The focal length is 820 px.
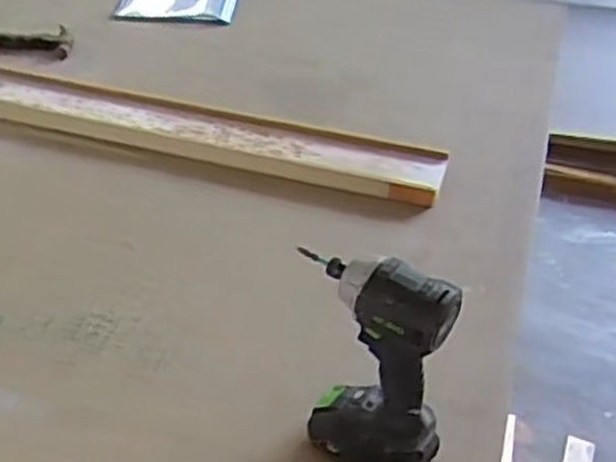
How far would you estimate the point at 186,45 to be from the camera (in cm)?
158.3

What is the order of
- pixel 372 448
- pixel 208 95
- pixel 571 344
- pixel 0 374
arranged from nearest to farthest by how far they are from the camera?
pixel 372 448 → pixel 0 374 → pixel 208 95 → pixel 571 344

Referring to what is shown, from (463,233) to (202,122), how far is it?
436 mm

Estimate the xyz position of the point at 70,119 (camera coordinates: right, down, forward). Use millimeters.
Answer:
(-368, -173, 1257)

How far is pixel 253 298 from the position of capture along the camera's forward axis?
3.180 feet

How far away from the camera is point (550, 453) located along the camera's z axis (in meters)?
1.755

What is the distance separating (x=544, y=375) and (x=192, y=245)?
3.714 feet

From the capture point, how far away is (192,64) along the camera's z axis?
1.590 metres

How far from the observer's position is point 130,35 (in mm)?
1603

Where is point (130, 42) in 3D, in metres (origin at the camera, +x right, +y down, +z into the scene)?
(-0.352, -0.374, 1.610)

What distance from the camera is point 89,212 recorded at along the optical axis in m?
1.090

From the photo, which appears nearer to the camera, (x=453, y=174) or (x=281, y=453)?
(x=281, y=453)

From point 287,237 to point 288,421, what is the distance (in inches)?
11.75

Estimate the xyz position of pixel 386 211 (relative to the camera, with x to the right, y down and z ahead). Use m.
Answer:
(0.107, -0.026, 1.124)

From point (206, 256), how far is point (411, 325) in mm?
423

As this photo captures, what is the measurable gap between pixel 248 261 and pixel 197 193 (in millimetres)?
165

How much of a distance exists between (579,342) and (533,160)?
31.97 inches

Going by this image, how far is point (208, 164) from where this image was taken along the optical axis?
3.903 ft

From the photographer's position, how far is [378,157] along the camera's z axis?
3.899 ft

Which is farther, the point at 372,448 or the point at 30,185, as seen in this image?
the point at 30,185

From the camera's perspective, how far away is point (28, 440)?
0.797m

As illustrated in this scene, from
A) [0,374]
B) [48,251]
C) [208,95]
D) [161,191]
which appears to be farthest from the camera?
[208,95]
